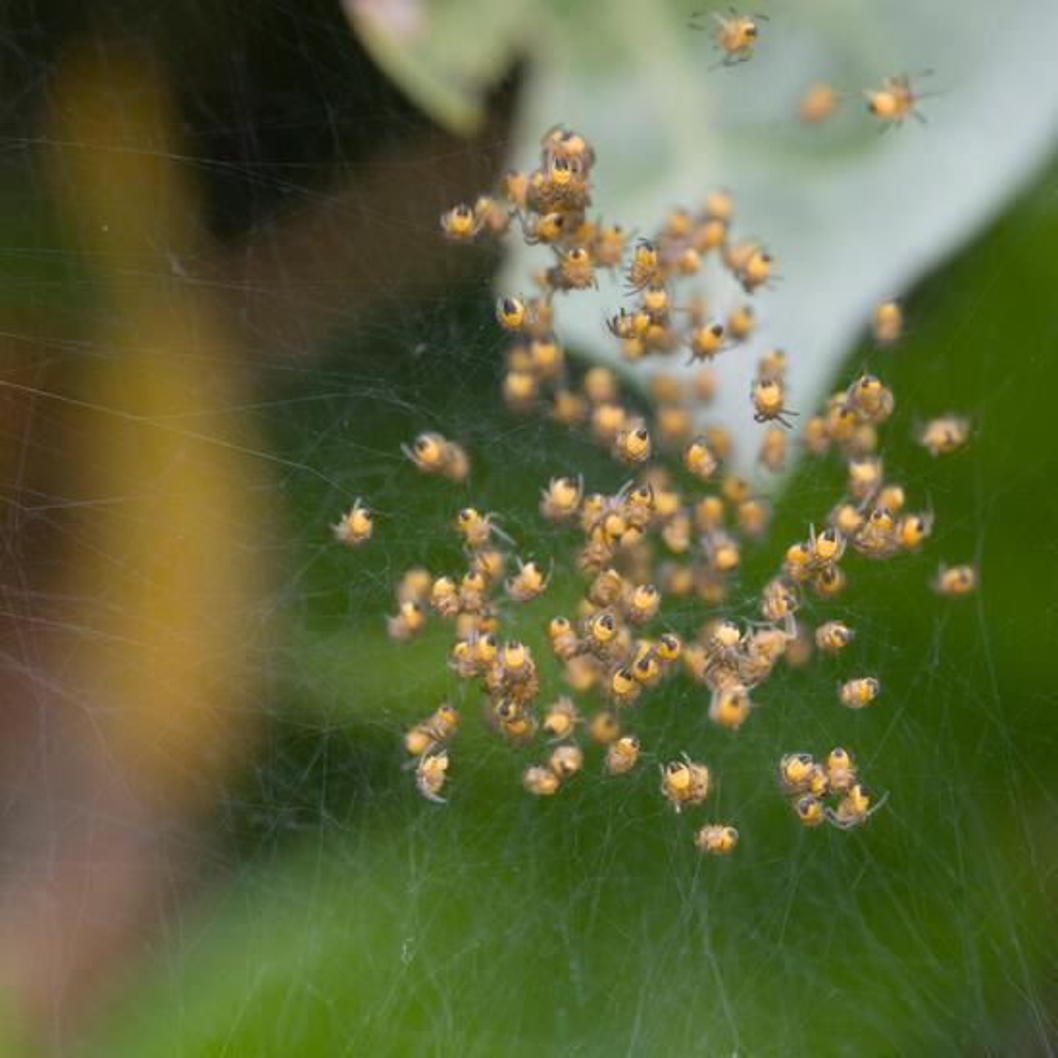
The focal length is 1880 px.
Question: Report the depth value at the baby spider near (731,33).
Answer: 7.8 cm

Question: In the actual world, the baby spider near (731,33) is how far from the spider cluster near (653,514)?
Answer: 2.0 cm

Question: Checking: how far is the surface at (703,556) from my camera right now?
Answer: 7.6 cm

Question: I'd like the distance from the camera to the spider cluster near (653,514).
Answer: 7.5 cm

